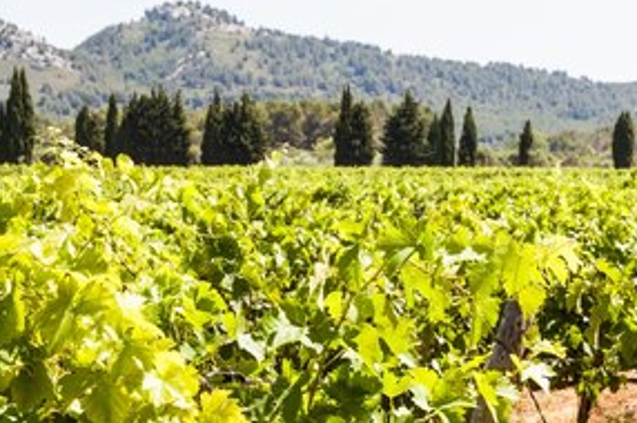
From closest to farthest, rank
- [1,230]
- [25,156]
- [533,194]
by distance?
1. [1,230]
2. [533,194]
3. [25,156]

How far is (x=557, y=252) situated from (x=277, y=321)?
38.1 inches

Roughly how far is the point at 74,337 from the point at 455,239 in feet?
4.60

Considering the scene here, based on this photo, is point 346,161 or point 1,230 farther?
point 346,161

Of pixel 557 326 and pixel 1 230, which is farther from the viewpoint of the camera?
pixel 557 326

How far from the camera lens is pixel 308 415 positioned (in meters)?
3.05

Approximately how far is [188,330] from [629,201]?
9740mm

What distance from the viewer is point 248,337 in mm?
3356

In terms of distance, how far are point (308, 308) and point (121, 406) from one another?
110 cm

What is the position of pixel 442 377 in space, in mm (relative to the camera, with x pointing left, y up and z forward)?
(-378, -508, 3263)

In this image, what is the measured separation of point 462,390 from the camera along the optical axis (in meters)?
3.13

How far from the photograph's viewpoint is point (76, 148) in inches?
186

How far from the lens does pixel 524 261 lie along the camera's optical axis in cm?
285

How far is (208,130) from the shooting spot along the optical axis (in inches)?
3008

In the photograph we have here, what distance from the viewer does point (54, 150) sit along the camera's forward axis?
4.54 meters

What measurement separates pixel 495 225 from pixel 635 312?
220 cm

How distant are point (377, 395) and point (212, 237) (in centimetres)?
289

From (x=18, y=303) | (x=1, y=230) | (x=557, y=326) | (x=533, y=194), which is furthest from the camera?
(x=533, y=194)

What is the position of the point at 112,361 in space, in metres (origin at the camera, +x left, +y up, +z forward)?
(0.43, -0.31, 2.25)

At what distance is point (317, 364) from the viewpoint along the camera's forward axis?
3.13 metres

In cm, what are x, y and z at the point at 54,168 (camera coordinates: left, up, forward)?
(104, 17, 433)

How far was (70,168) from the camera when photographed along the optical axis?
418 centimetres
